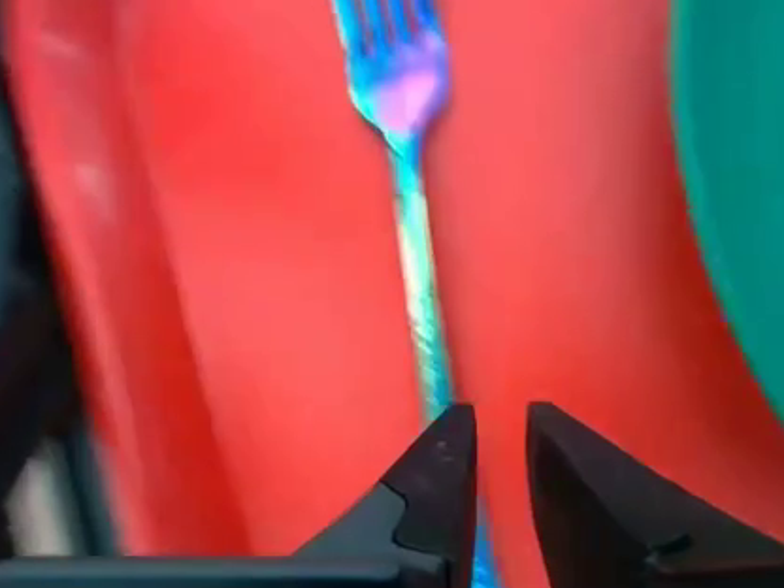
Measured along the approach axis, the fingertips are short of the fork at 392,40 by 0.07 metres.
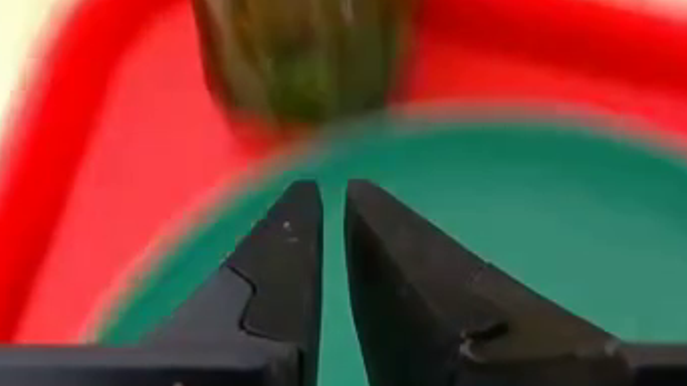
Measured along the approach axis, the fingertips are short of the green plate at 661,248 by 0.06 metres.
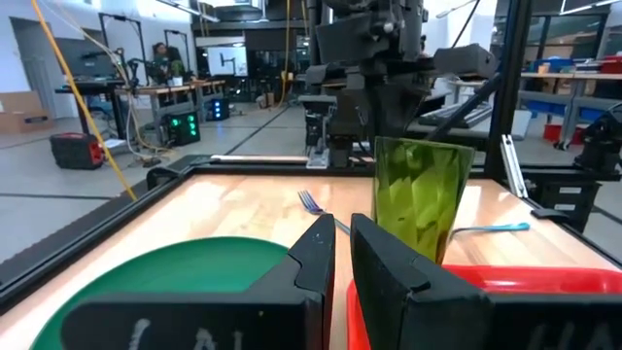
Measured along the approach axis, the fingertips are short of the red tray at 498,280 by 0.21 metres.
